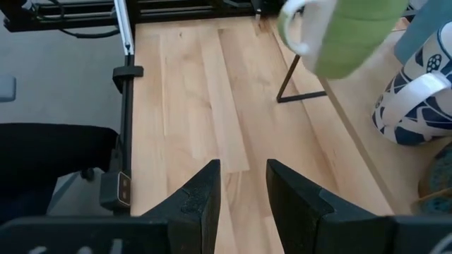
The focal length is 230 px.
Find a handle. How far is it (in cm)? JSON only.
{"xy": [431, 83], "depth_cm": 17.5}
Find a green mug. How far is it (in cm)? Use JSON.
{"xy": [347, 25], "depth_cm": 20.3}
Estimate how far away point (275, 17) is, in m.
0.61
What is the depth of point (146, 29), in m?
0.57
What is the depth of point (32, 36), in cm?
154.9
